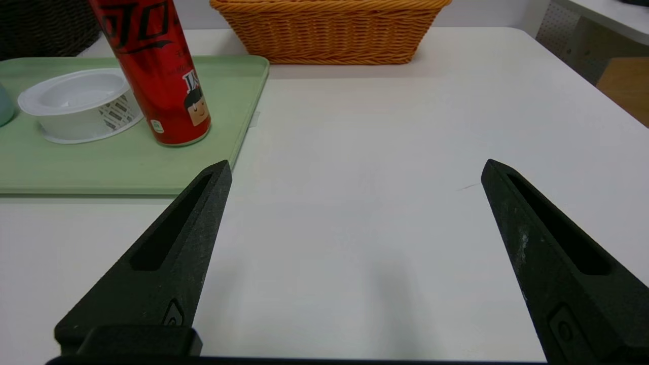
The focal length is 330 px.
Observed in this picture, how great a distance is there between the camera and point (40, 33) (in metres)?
0.44

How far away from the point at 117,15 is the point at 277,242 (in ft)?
0.65

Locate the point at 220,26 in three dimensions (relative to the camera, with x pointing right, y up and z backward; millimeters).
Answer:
(-189, 283, -583)

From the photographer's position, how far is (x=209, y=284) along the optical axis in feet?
0.68

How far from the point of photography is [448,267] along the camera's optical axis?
0.703 feet

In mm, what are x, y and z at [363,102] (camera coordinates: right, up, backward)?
(42, 95, -379)

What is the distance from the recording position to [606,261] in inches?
2.95

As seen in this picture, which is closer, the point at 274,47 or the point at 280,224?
the point at 280,224

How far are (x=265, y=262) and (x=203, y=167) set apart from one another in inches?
4.79

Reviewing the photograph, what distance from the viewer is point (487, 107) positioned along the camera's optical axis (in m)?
0.36

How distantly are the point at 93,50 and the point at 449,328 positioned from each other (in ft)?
2.06

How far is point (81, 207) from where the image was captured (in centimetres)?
26.0

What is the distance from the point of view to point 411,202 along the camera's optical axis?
25.8 cm

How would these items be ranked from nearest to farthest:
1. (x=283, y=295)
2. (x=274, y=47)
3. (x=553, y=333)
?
(x=553, y=333) < (x=283, y=295) < (x=274, y=47)

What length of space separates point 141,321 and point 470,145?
31.1 centimetres

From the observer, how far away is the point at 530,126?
33.5 centimetres

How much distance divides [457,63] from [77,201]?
0.47 metres

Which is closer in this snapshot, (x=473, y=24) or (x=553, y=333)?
(x=553, y=333)

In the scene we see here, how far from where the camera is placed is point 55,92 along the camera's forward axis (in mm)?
347

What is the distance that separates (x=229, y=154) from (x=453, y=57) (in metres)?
0.36

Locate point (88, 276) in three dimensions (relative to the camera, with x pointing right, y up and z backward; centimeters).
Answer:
(-15.6, -6.0, -21.4)

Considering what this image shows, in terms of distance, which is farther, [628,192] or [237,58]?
[237,58]

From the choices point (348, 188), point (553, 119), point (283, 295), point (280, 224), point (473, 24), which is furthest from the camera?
point (473, 24)
